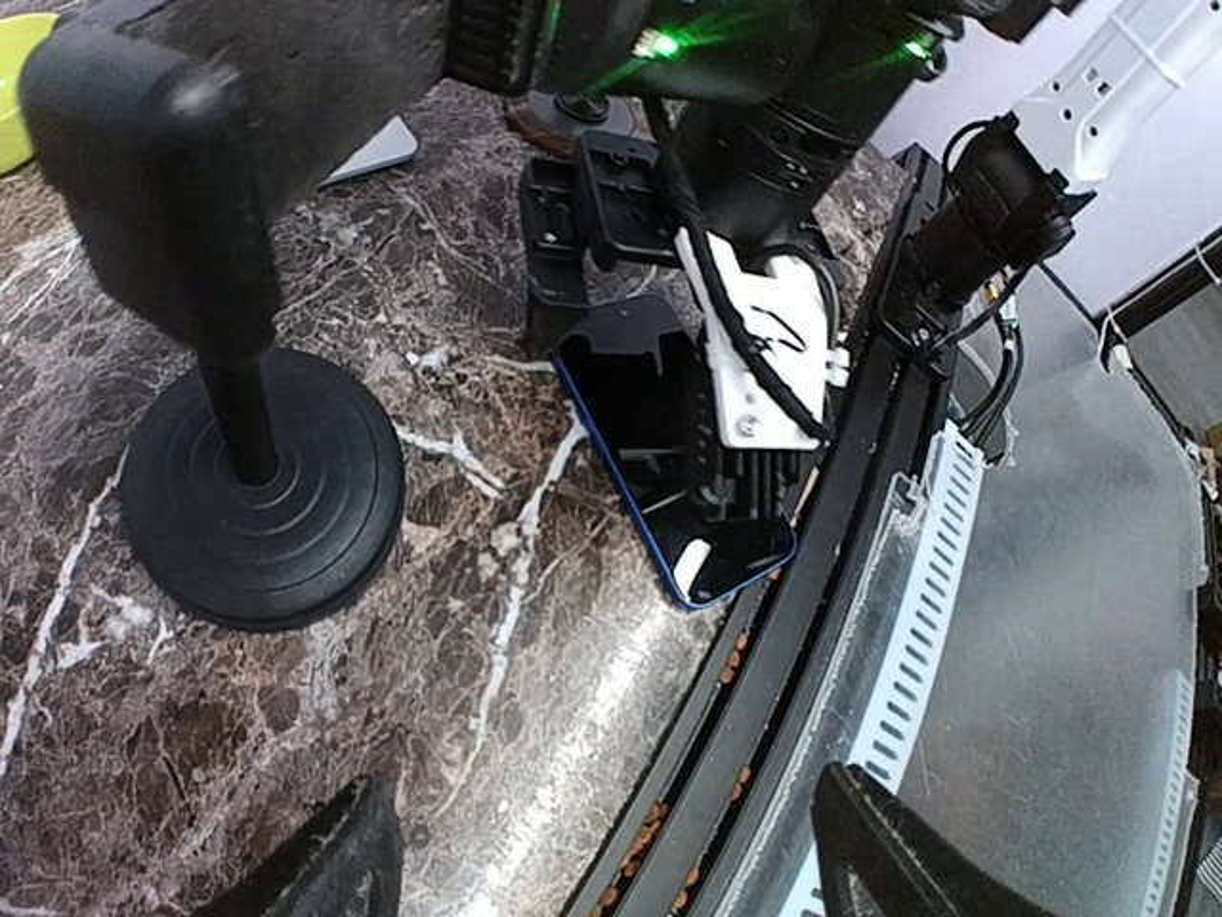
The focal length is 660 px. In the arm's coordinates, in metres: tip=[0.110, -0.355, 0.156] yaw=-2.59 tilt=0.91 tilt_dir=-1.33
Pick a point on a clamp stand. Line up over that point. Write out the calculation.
Clamp stand: at (260, 488)
Spot straight below the gripper: (462, 772)
Error right in the picture ≈ -0.081 m
Error up in the picture ≈ 0.092 m
Picture right, in the arm's axes = (cos(yaw), sin(yaw)) = (cos(-2.59), sin(-2.59)) = (-0.852, -0.524)
Picture up, in the arm's axes = (-sin(yaw), cos(yaw)) = (0.524, -0.852)
Move = error right · picture right + error up · picture up = -0.081 · (-0.852, -0.524) + 0.092 · (0.524, -0.852) = (0.117, -0.036) m
New position = tip + move = (0.110, -0.355) + (0.117, -0.036) = (0.227, -0.391) m
Distance to move = √(0.117² + (-0.036)²) = 0.122 m
Already lined up (within 0.02 m)? 0.122 ≥ 0.02, so no
